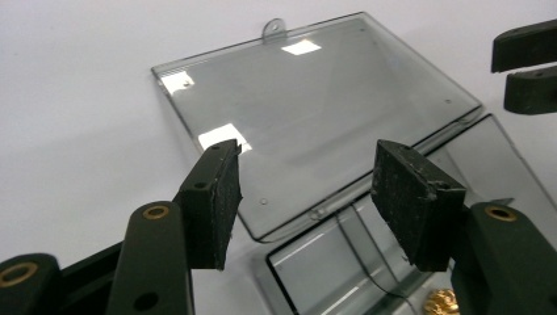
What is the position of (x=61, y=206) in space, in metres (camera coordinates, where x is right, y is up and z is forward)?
(-0.108, -0.024, 0.140)

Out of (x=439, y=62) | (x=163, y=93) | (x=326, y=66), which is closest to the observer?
(x=163, y=93)

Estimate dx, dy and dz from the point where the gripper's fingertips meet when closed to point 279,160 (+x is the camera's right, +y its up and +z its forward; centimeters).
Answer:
(-1.0, 0.0, 6.9)

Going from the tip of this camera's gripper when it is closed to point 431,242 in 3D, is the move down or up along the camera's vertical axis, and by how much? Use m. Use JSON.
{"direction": "down", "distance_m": 0.020}

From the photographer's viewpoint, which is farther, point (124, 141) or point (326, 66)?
point (326, 66)

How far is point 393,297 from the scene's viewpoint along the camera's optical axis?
173 mm

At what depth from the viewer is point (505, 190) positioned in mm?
232

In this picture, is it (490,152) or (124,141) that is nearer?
(124,141)

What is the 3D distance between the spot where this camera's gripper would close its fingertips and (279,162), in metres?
0.069

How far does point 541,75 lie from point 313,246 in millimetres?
145

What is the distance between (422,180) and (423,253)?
1.9 cm

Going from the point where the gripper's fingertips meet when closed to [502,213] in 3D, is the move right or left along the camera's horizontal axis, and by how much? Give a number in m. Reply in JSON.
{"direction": "right", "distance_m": 0.043}

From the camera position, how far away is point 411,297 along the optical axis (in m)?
0.178

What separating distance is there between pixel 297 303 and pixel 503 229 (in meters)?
0.121

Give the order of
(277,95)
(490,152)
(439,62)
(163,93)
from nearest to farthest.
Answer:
(163,93) < (277,95) < (490,152) < (439,62)

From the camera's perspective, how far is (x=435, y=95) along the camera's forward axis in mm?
243

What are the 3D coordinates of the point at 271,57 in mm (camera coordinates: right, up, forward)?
(-5, 73, 206)

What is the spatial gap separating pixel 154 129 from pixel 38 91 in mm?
62

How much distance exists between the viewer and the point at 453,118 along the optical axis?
0.604 ft

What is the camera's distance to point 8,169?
13.8cm

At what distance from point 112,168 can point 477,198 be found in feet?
0.840

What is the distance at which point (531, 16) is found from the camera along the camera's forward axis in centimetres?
33.3

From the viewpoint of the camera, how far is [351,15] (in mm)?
246

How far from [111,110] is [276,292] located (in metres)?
0.137

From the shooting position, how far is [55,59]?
0.529 feet

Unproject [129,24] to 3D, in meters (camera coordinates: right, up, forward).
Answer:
(-0.095, 0.085, 0.181)

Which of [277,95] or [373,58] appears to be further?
[373,58]
